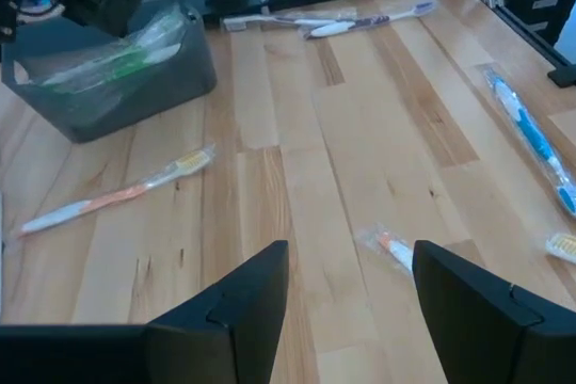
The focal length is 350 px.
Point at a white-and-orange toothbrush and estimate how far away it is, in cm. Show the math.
Position in the image: (196, 160)
Edge pixels: (21, 235), (213, 153)
Size in the image = √((213 − 21)² + (235 − 153)²) = 209 px
Real size ≈ 18.4 cm
Distance = focal length × real size ÷ size in the image = 350 × 18.4 ÷ 209 = 30.8 cm
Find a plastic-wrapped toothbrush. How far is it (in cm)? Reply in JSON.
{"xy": [575, 201], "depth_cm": 26.2}
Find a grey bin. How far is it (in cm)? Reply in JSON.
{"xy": [179, 79], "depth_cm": 38.9}
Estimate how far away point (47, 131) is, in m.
0.40
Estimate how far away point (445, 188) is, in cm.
29.7
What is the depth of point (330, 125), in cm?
36.0
